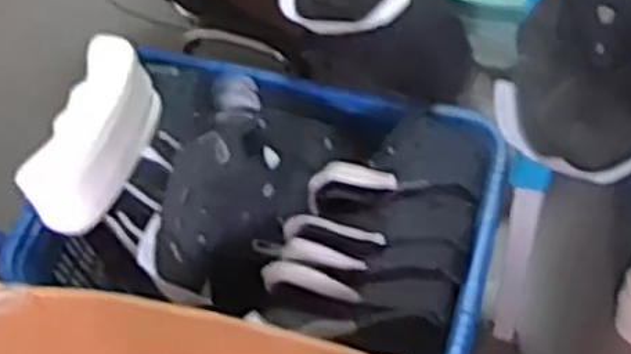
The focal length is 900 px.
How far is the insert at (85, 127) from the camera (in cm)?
136.2
